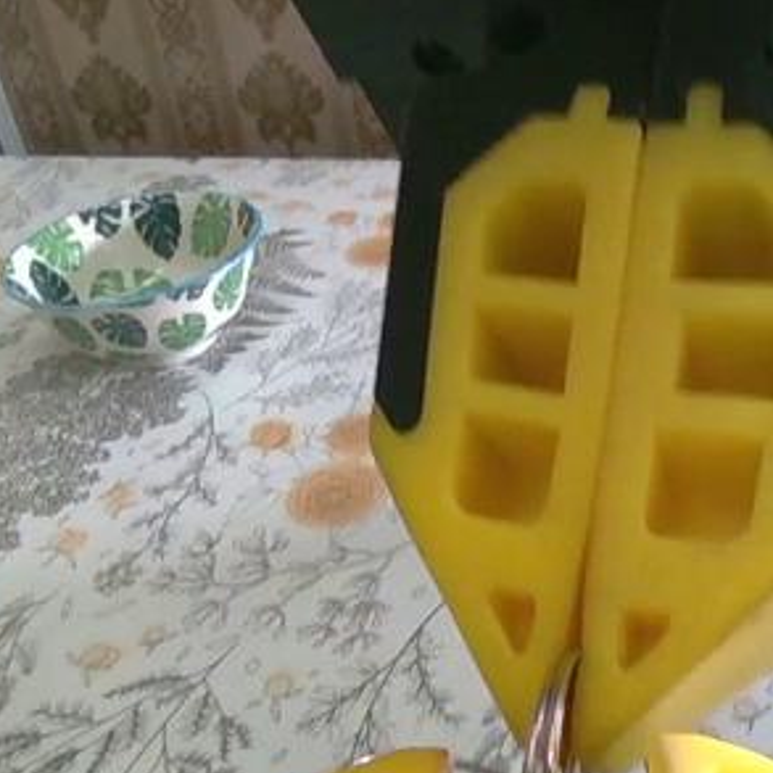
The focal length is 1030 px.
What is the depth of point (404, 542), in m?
0.39
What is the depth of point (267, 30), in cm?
72.3
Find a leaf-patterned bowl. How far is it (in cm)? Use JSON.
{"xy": [143, 307], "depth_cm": 45.2}
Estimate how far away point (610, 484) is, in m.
0.10
